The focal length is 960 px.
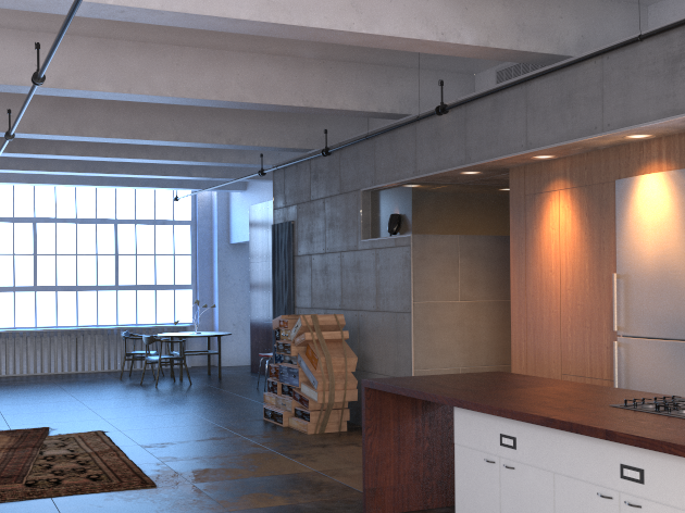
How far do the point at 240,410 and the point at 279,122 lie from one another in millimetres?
3837

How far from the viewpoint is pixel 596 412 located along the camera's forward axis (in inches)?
190

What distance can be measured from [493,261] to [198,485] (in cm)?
409

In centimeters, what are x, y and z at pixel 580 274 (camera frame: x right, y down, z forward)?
(201, 15, 806)

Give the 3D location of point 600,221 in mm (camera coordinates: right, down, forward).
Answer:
(2119, -290, 7815)

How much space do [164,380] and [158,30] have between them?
356 inches

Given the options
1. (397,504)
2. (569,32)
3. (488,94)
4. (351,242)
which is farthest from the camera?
(351,242)

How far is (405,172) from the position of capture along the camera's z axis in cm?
1004

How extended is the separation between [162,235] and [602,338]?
1337 cm

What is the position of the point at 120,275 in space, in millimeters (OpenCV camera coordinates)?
(-4420, 386, 19438)

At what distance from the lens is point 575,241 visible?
8.13m

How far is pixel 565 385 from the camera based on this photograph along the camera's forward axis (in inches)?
242

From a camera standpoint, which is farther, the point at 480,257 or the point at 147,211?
the point at 147,211

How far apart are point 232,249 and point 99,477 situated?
11.8 metres

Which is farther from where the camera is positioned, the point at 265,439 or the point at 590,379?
the point at 265,439

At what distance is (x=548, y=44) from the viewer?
7.71 meters

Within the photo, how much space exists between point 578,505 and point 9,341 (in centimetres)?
1549

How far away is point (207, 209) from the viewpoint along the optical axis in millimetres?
20051

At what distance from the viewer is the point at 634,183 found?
24.1ft

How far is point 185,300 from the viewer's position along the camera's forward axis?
19925 mm

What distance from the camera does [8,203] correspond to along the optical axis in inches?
735

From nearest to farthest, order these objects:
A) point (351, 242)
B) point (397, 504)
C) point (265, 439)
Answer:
point (397, 504) < point (265, 439) < point (351, 242)

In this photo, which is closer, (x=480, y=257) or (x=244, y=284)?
(x=480, y=257)
